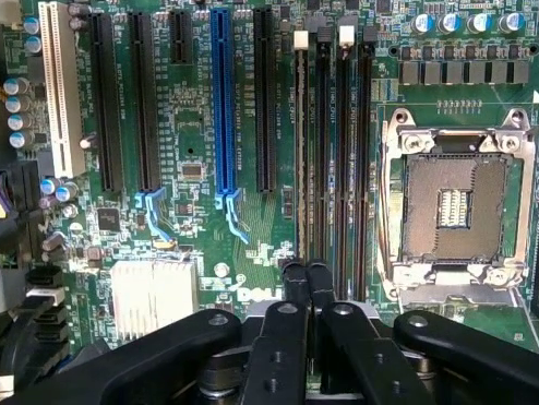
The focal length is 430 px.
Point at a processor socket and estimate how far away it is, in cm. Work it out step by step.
Location: (455, 210)
Endpoints: (455, 296), (456, 126)
Size in the image = √((456 − 455)² + (296 − 126)²) = 170 px
True size ≈ 8.7 cm
Depth = focal length × true size ÷ size in the image = 430 × 8.7 ÷ 170 = 22.0 cm
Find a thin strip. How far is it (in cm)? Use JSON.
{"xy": [302, 155], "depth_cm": 21.8}
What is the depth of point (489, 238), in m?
0.219
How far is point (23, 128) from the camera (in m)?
0.222
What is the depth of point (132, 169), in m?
0.227
